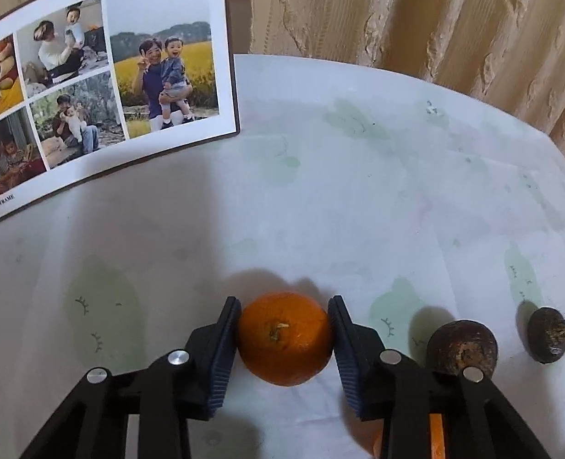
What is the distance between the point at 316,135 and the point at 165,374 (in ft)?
0.643

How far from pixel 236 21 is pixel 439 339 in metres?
0.548

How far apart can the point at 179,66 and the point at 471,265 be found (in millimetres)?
236

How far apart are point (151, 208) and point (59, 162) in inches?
3.31

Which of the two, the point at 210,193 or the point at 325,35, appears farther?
the point at 325,35

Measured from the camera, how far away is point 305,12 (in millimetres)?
389

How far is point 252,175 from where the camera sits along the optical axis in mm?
182

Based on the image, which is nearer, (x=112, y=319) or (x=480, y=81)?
(x=112, y=319)

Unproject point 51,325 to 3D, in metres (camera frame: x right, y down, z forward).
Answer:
(-0.126, 0.052, 0.108)

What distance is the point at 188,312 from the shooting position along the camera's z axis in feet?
0.415

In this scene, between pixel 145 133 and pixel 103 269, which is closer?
pixel 103 269

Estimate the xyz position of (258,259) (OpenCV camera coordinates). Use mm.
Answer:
(-13, 16, 148)

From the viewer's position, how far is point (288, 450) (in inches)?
3.68

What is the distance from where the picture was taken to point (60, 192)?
0.521 feet

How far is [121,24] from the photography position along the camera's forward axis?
120 millimetres

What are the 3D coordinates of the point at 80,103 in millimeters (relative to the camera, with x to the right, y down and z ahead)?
(-132, -83, 136)

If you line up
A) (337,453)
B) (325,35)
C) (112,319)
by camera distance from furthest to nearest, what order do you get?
(325,35) > (112,319) > (337,453)

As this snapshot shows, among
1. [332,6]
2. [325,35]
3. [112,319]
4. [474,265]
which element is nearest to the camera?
[112,319]

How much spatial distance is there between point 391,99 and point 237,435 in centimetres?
31.2

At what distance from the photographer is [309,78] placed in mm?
250

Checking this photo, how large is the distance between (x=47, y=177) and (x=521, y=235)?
0.381 metres

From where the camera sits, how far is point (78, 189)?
0.162 m

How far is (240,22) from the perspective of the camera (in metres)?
0.368
